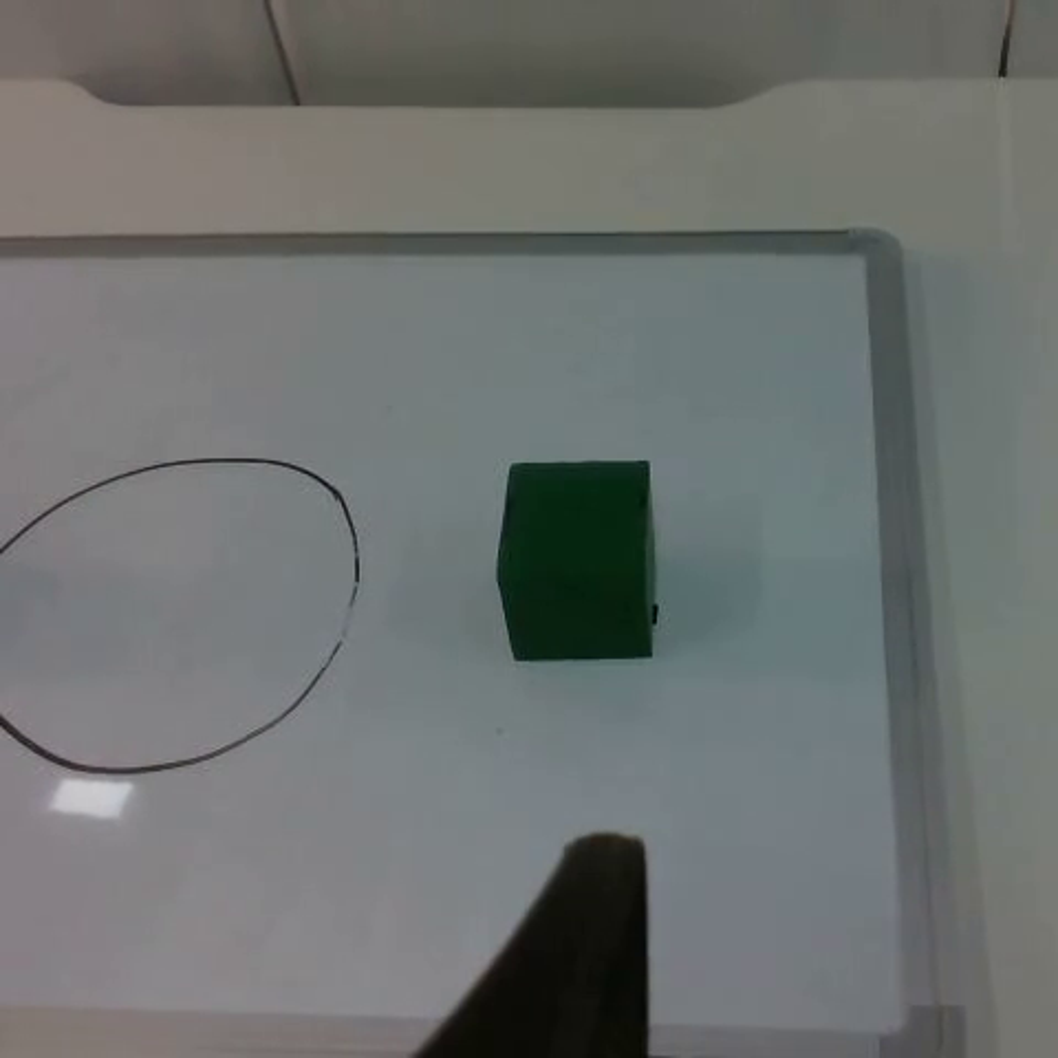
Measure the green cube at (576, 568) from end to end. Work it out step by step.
Physical size: about 6.8 cm
Edge pixels: (574, 462), (578, 656)
Size in the image = sqrt((578 - 574)^2 + (656 - 462)^2) = 194 px
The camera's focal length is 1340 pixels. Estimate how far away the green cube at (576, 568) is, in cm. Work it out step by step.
Depth = focal length * physical size / size in the image = 1340 * 6.8 / 194 = 47.0 cm
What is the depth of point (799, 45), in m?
0.731
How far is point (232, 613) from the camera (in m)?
0.496
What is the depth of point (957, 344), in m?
0.581
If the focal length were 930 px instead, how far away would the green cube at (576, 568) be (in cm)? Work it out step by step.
Depth = focal length * physical size / size in the image = 930 * 6.8 / 194 = 32.6 cm
